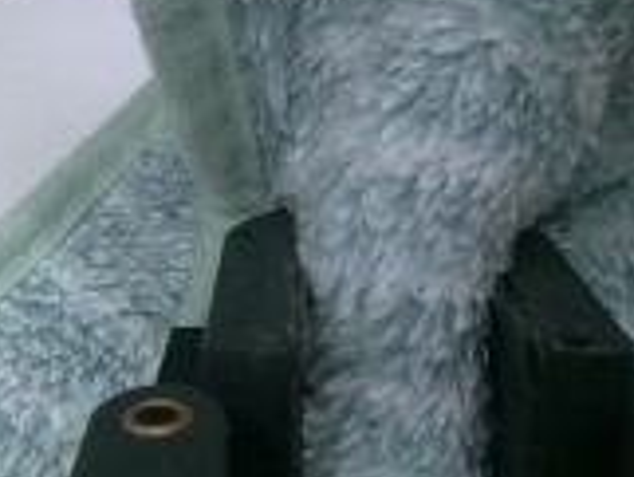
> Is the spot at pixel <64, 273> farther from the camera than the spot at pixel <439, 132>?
Yep.
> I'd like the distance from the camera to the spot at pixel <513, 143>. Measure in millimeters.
87 millimeters.
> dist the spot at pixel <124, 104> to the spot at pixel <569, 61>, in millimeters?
83 millimeters.
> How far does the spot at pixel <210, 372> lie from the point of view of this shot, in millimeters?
71 millimeters.
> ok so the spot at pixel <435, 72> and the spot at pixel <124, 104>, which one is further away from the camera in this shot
The spot at pixel <124, 104>.
